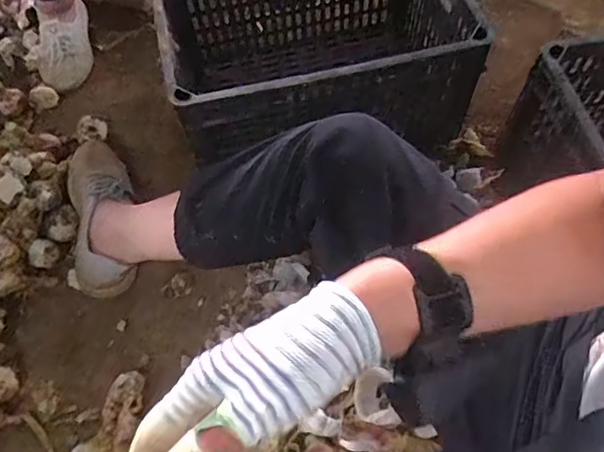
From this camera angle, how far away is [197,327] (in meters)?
0.731

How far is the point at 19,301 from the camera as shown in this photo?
0.739m

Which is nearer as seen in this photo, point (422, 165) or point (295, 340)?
point (295, 340)

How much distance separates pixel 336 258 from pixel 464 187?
0.308 metres

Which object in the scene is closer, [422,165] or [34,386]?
[422,165]

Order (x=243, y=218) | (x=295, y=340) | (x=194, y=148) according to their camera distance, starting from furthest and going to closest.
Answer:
(x=194, y=148)
(x=243, y=218)
(x=295, y=340)

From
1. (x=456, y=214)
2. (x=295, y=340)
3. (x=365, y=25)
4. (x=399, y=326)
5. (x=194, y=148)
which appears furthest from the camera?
(x=365, y=25)

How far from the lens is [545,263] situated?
0.346 m

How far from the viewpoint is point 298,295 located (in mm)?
729

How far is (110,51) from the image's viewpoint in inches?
37.44

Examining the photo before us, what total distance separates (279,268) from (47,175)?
0.371 meters

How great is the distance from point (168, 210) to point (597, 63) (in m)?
0.584

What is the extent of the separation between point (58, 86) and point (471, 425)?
0.848 metres

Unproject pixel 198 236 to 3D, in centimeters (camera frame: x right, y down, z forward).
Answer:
(-12.3, 1.2, 62.6)

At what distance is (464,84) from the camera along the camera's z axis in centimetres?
73.0

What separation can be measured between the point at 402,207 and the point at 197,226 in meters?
0.247

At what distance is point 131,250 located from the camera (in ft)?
2.292

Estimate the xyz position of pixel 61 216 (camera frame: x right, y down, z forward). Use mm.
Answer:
(-351, -14, 758)

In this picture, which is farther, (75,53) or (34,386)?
(75,53)

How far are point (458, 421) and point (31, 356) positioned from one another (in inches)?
22.20

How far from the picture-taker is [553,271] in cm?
34.6

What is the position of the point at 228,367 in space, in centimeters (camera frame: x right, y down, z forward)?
(-3.9, 7.5, 28.3)

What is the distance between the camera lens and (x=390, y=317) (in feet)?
1.042
